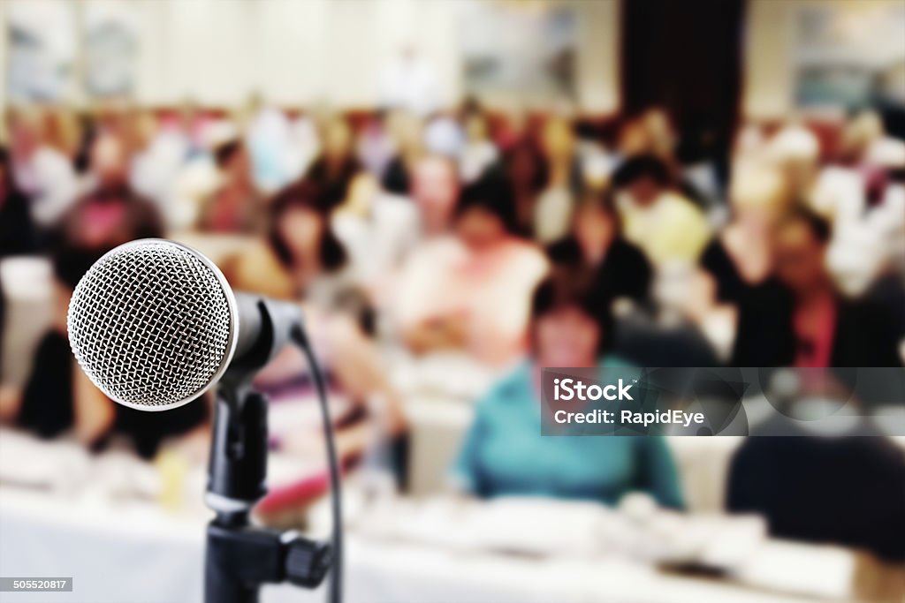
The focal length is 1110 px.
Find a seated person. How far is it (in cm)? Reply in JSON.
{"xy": [323, 306], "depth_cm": 299.4}
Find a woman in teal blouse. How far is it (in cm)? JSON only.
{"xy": [558, 458], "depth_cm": 284.1}
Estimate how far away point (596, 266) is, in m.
2.852
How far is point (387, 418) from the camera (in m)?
3.000
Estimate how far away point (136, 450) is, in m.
3.092
